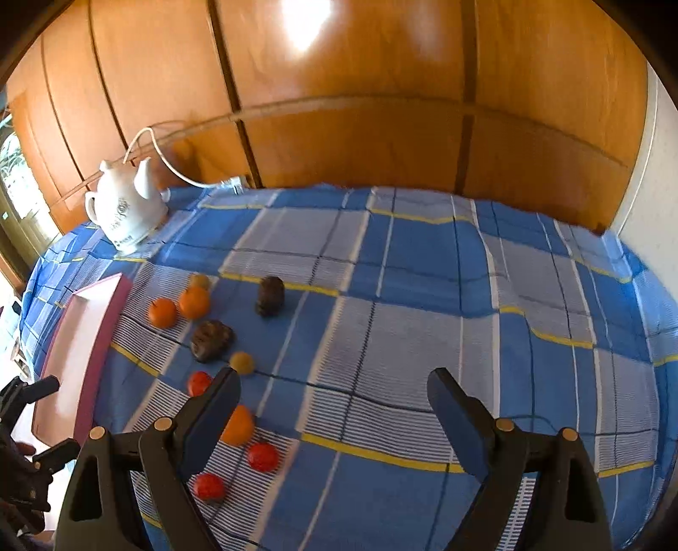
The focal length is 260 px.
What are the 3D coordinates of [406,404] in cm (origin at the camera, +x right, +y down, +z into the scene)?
(6.1, 9.1, 20.1)

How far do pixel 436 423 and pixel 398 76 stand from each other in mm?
430

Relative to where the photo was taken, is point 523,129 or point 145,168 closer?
point 523,129

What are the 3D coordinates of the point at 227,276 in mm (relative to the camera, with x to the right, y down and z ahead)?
(-139, -25, 321)

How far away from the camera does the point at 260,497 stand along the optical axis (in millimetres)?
156

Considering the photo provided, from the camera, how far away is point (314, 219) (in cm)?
37.3

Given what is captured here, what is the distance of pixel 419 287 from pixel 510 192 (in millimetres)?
289

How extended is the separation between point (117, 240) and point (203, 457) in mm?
529

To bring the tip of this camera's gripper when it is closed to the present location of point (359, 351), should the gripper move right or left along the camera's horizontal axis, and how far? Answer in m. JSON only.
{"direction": "right", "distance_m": 0.023}

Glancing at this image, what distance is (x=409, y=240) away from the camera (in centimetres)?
32.2

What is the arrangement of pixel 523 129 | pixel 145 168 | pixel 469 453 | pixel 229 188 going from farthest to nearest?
pixel 229 188 → pixel 145 168 → pixel 523 129 → pixel 469 453

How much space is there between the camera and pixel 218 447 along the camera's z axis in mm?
186

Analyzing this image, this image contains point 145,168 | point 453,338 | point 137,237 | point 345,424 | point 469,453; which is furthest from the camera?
point 137,237

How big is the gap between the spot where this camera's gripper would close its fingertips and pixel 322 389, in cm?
10.1

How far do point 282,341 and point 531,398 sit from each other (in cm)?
24.1

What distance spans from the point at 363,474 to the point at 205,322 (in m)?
0.212

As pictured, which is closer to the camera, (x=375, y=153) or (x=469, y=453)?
(x=469, y=453)

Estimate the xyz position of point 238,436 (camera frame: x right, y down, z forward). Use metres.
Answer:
(-0.076, 0.112, 0.177)

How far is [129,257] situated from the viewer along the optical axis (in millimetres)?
393

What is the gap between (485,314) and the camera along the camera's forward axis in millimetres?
234

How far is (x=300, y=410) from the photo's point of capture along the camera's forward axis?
0.209 meters

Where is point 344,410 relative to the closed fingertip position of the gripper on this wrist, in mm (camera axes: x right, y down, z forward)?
(8, 59, 74)

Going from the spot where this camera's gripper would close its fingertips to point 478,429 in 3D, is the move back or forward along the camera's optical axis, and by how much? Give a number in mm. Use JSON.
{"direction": "back", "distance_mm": 65}

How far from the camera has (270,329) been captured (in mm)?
265

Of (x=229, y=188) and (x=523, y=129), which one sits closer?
(x=523, y=129)

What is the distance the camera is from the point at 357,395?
0.693 feet

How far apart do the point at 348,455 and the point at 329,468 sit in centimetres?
1.9
